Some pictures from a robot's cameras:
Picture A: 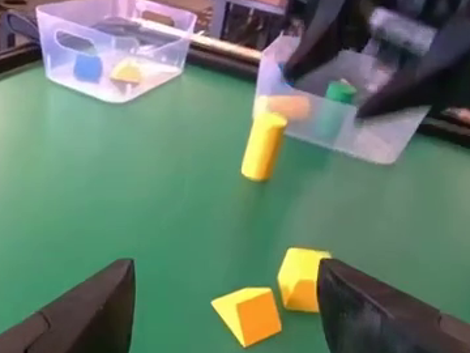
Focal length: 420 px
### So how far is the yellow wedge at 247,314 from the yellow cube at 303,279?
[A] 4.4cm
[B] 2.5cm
A

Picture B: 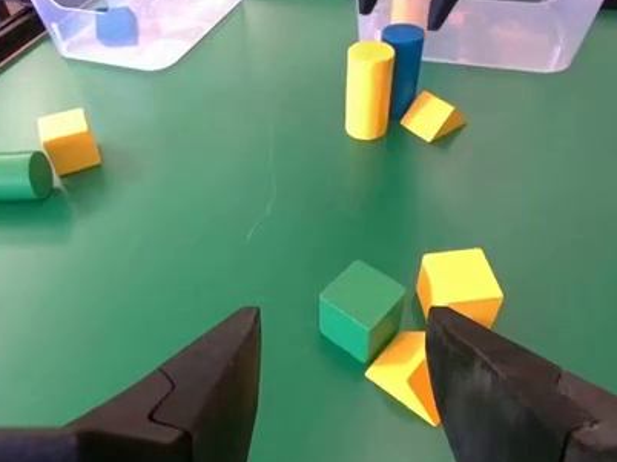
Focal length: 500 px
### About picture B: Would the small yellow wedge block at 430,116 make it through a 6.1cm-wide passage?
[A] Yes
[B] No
A

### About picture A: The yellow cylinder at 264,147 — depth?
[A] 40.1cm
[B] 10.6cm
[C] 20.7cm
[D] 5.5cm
A

